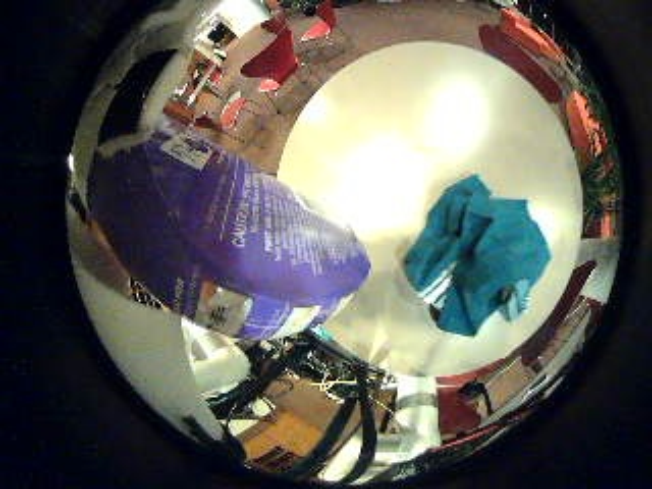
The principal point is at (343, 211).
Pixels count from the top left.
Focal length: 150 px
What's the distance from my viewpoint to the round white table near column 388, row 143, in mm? Around 314 millimetres.
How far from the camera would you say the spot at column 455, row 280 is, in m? It's about 0.193 metres away.
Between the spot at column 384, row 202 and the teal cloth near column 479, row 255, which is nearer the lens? Should be the teal cloth near column 479, row 255.
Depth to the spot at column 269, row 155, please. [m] Around 1.543 metres.
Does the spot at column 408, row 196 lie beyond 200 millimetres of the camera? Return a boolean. true
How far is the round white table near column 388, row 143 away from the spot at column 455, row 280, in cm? Roughly 29.2 centimetres.
